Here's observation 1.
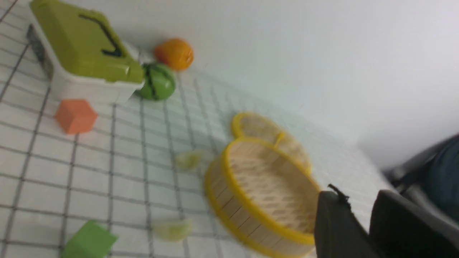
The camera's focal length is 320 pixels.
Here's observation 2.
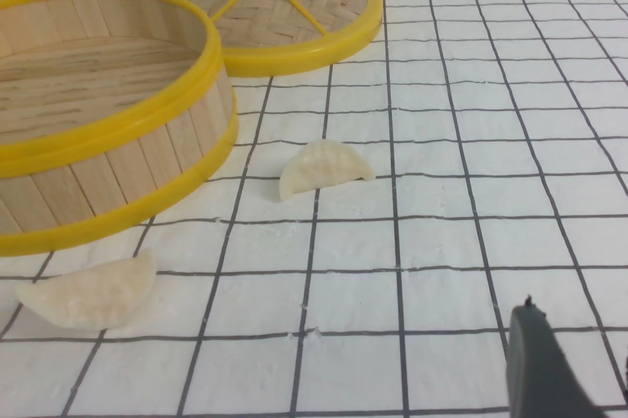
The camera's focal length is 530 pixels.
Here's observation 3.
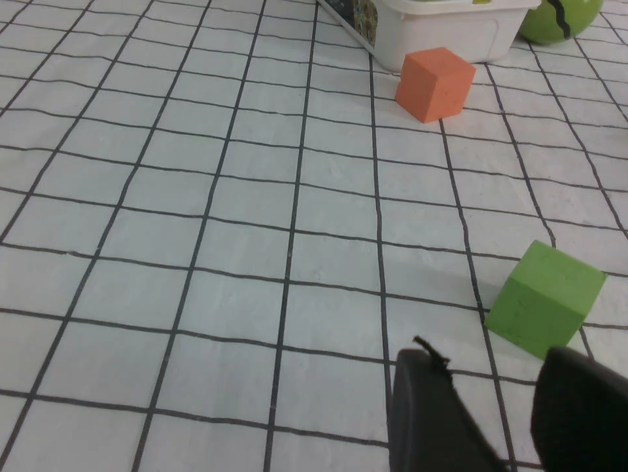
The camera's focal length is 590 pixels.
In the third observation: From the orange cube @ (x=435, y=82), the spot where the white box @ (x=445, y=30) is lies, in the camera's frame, 2.1 cm right, 5.1 cm up and 4.8 cm forward.
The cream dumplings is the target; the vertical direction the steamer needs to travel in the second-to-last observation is down.
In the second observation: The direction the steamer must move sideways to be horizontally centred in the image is right.
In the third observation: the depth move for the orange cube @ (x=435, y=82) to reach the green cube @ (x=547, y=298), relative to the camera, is closer
